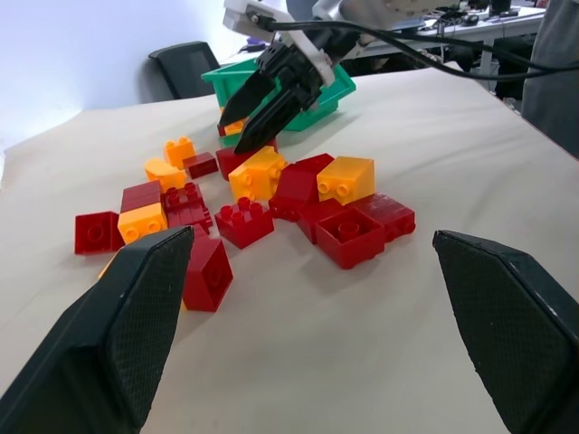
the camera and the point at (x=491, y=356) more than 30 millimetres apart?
yes

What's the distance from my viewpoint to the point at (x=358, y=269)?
225 millimetres

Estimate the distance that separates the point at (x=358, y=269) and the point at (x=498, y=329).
153 millimetres

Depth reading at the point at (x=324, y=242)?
235 millimetres

